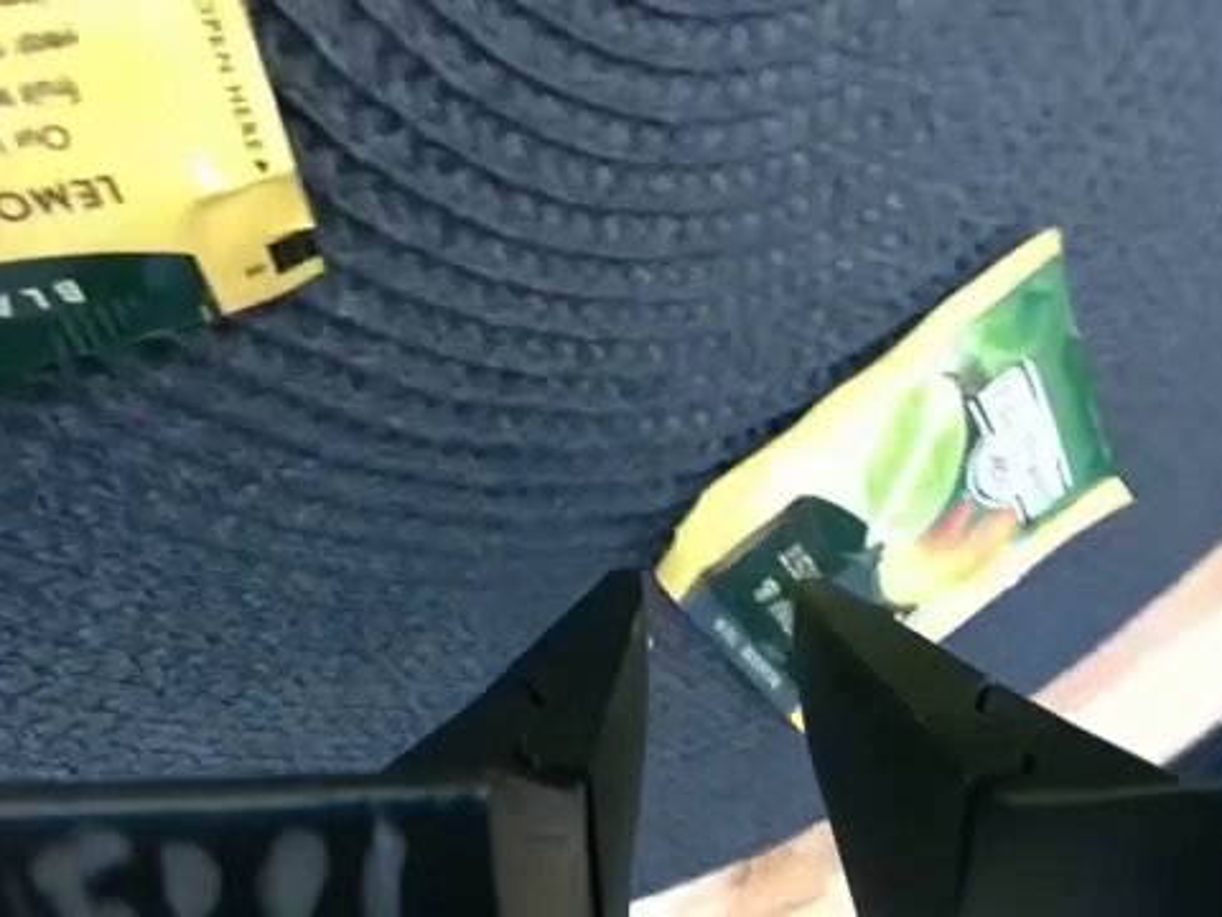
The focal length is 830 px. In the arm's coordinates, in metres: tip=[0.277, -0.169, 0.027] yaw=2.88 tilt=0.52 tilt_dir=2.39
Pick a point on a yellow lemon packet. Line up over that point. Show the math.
Yellow lemon packet: at (42, 189)
Where the gripper would land: (673, 538)
Gap right in the picture: about -0.059 m
Gap up in the picture: about 0.059 m
Picture right, in the arm's axes = (cos(yaw), sin(yaw)) = (cos(2.88), sin(2.88)) = (-0.966, 0.259)
Picture up, in the arm's axes = (-sin(yaw), cos(yaw)) = (-0.259, -0.966)
Move = gap right * picture right + gap up * picture up = -0.059 * (-0.966, 0.259) + 0.059 * (-0.259, -0.966) = (0.042, -0.072) m
New position = tip + move = (0.277, -0.169) + (0.042, -0.072) = (0.319, -0.241) m
Distance to move = sqrt(0.042^2 + (-0.072)^2) = 0.083 m
Lined up before moving (within 0.02 m)? 0.083 >= 0.02, so no
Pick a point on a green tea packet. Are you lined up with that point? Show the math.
Green tea packet: at (917, 485)
Where the gripper would land: (673, 538)
Gap right in the picture: about 0.041 m
Gap up in the picture: about 0.001 m
Picture right, in the arm's axes = (cos(yaw), sin(yaw)) = (cos(2.88), sin(2.88)) = (-0.966, 0.259)
Picture up, in the arm's axes = (-sin(yaw), cos(yaw)) = (-0.259, -0.966)
Move = gap right * picture right + gap up * picture up = 0.041 * (-0.966, 0.259) + 0.001 * (-0.259, -0.966) = (-0.040, 0.010) m
New position = tip + move = (0.277, -0.169) + (-0.040, 0.010) = (0.237, -0.159) m
Distance to move = sqrt((-0.040)^2 + 0.010^2) = 0.041 m
Lined up (within 0.02 m)? 0.041 >= 0.02, so no
